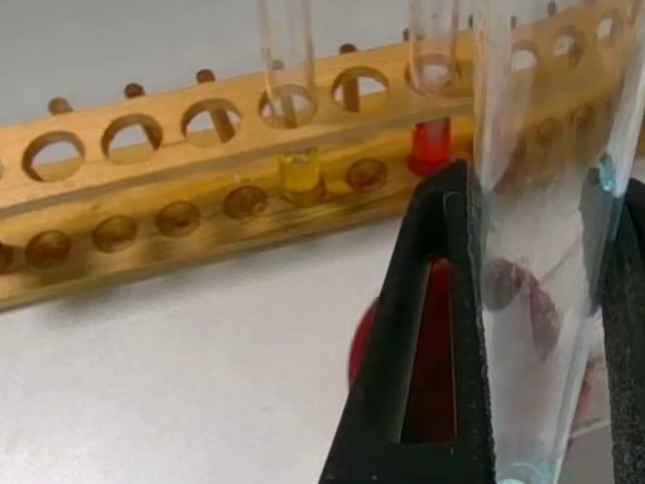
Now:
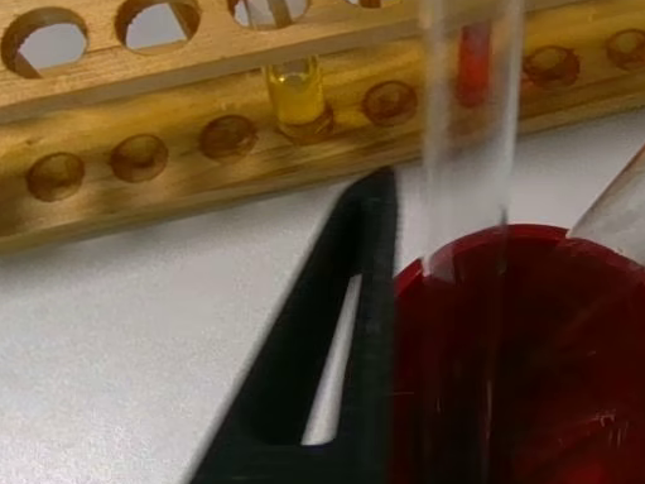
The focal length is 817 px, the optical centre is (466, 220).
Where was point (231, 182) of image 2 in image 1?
[249, 236]
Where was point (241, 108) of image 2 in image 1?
[255, 180]
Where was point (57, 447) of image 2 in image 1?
[120, 437]
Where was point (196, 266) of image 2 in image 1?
[221, 299]
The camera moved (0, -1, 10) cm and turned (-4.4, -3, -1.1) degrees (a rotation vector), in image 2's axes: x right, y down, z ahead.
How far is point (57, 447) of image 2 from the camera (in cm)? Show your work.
In image 1: (120, 437)
Lens distortion: small
Without the rotation = (120, 437) rotated by (4.4, 3, 1.1) degrees = (171, 361)
Parallax in x = 171 - 57 = 114 px
Pixels from centre = 171 - 466 = -295 px
Depth = (focal length · move right - pixels from centre · move ahead) / parallax = (817 · 0 - (-295) · 10) / 114 = (0 - (-2950)) / 114 = 2950 / 114 = 25.9 cm
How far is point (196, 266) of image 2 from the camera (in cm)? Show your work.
In image 1: (221, 299)
Lens distortion: small
Without the rotation = (221, 299) rotated by (4.4, 3, 1.1) degrees = (267, 231)
Parallax in x = 267 - 196 = 71 px
Pixels from centre = 267 - 466 = -199 px
Depth = (focal length · move right - pixels from centre · move ahead) / parallax = (817 · 0 - (-199) · 10) / 71 = (0 - (-1990)) / 71 = 1990 / 71 = 28.0 cm
